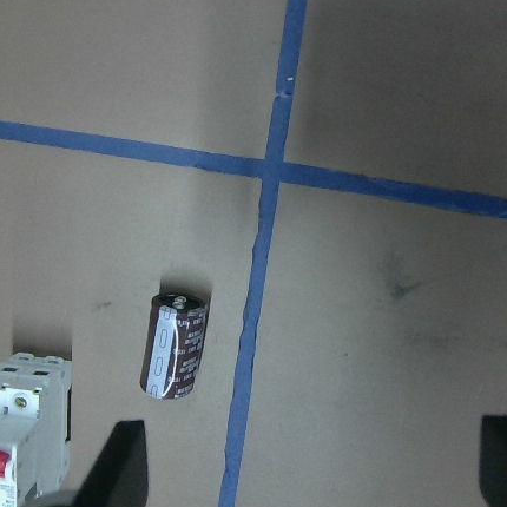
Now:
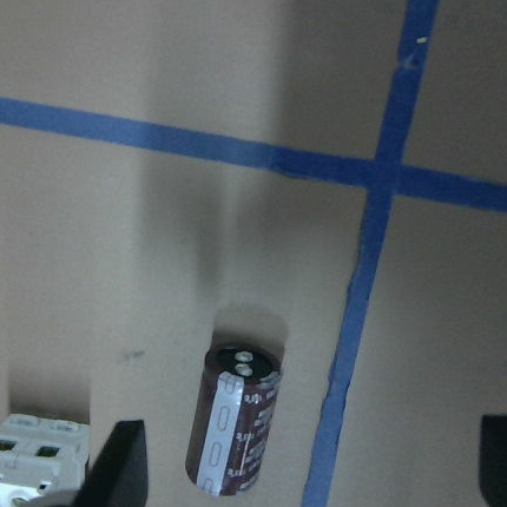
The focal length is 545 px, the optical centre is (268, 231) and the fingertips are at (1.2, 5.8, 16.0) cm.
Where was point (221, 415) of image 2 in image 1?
[162, 336]
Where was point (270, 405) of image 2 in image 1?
[198, 330]
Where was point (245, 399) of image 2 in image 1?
[178, 323]
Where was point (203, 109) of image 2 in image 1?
[149, 127]
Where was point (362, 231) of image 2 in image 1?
[260, 208]
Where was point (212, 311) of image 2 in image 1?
[159, 270]
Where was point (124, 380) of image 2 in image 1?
[97, 324]
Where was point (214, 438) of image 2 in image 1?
[157, 354]
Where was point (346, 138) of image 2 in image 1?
[245, 144]
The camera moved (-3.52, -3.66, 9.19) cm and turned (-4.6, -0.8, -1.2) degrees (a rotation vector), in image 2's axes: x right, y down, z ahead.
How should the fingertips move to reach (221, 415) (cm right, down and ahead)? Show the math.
In image 1: (162, 336)
Lens distortion: small
Without the rotation = (162, 336) rotated by (4.6, 0.8, 1.2) degrees = (169, 289)
Disparity in y = 289 − 415 = -126 px
Pixels from centre = 289 − 231 = 58 px
Depth = (focal length × move down − pixels from centre × move ahead) / disparity = (545 × (-3.66) − 58 × 9.19) / (-126) = (-1994.7 − 533.02) / (-126) = -2527.72 / (-126) = 20.1 cm
Right of the camera = (x − centre x) × depth / focal length = (221 − 268) × 20.1 / 545 = -1.7 cm
Down from the camera = (y − centre y) × depth / focal length = (415 − 231) × 20.1 / 545 = 6.8 cm
Offset = (right, down, depth) − fingertips = (-1.7, 6.8, 20.1) − (1.2, 5.8, 16.0) = (-2.9, 1.0, 4.1) cm
Would the fingertips close on that exact spot? no
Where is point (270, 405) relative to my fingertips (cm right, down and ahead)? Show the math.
In image 1: (198, 330)
Lens distortion: small
Without the rotation = (198, 330) rotated by (4.6, 0.8, 1.2) degrees = (205, 284)
Disparity in y = 284 − 405 = -121 px
Pixels from centre = 284 − 231 = 53 px
Depth = (focal length × move down − pixels from centre × move ahead) / disparity = (545 × (-3.66) − 53 × 9.19) / (-121) = (-1994.7 − 487.07) / (-121) = -2481.77 / (-121) = 20.5 cm
Right of the camera = (x − centre x) × depth / focal length = (270 − 268) × 20.5 / 545 = 0.1 cm
Down from the camera = (y − centre y) × depth / focal length = (405 − 231) × 20.5 / 545 = 6.5 cm
Offset = (right, down, depth) − fingertips = (0.1, 6.5, 20.5) − (1.2, 5.8, 16.0) = (-1.1, 0.7, 4.5) cm
Would the fingertips close on that exact spot? no
